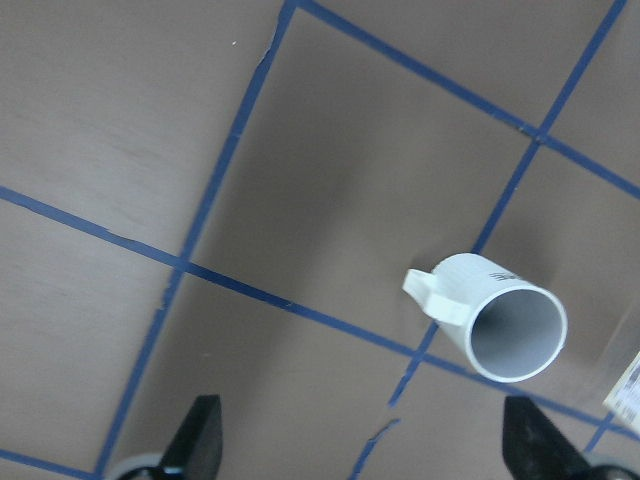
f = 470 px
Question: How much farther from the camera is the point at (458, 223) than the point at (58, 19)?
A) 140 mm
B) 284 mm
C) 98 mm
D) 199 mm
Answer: C

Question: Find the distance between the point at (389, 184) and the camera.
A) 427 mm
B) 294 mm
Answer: A

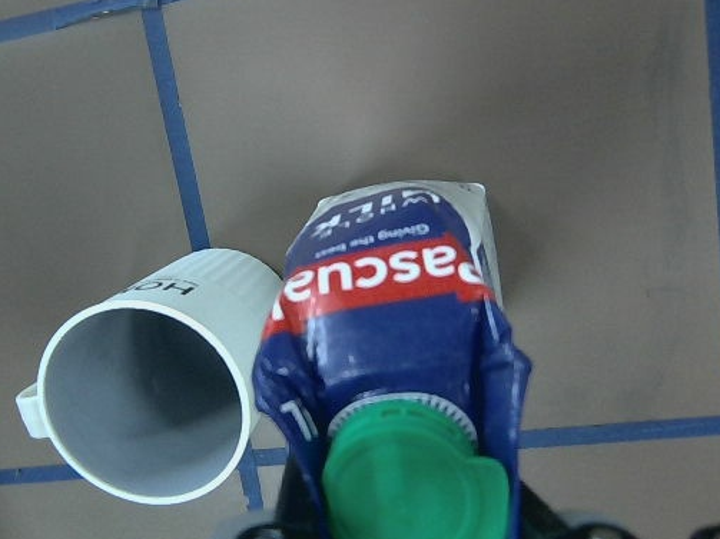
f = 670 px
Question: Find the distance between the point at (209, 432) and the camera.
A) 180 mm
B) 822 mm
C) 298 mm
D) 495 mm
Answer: C

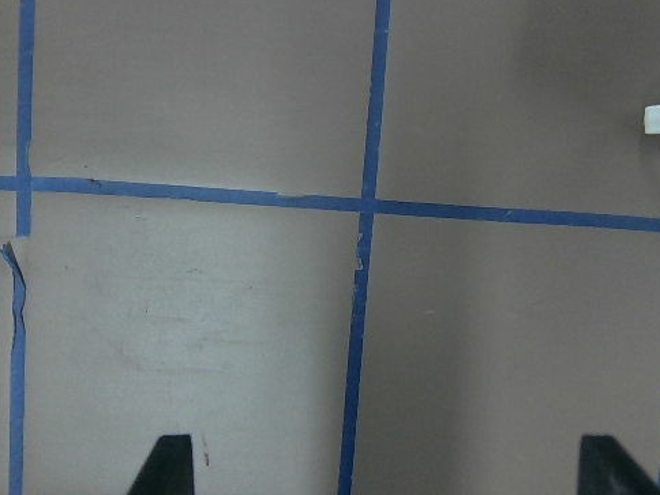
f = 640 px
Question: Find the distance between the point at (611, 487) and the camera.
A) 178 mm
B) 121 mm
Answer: B

